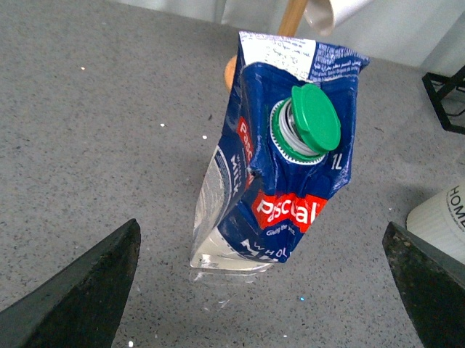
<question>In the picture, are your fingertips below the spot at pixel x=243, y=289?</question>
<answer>No.</answer>
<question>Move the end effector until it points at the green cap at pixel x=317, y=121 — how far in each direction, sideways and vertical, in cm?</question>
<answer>Right: 2.5 cm, up: 2.8 cm.</answer>
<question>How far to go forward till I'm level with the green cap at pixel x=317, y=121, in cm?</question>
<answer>3.6 cm.</answer>
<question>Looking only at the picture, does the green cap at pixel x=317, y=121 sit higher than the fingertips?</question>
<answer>Yes.</answer>
